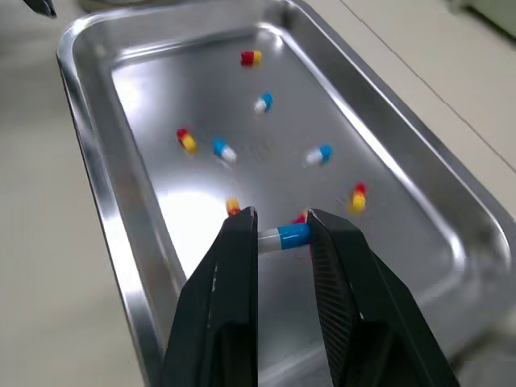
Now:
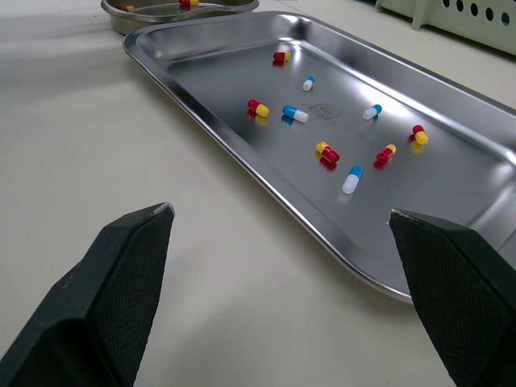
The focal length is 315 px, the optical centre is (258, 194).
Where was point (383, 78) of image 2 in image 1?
[356, 105]
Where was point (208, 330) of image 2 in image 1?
out of view
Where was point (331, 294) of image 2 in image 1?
out of view
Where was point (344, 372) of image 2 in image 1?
out of view
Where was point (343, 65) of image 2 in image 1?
[318, 75]
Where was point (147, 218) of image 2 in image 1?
on the gripper
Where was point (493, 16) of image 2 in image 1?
out of view
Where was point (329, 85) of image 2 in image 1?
[289, 106]
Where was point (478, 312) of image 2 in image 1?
on the gripper
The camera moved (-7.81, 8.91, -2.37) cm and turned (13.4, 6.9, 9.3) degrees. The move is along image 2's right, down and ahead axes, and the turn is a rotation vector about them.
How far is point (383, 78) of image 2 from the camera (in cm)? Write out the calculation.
In image 1: (356, 105)
Lens distortion: small
With the camera's turn undone = (356, 105) rotated by (-13.4, -6.9, -9.3) degrees = (304, 171)
Disparity in y = 171 - 78 = 93 px
Pixels from centre = 171 - 194 = -23 px
Depth = (focal length * move down - pixels from centre * move ahead) / disparity = (315 * 8.91 - (-23) * (-2.37)) / 93 = (2806.65 - 54.51) / 93 = 2752.14 / 93 = 29.6 cm
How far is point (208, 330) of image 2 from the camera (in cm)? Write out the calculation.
In image 1: out of view, so can't triangulate
Estimated depth ≈ 12.1 cm
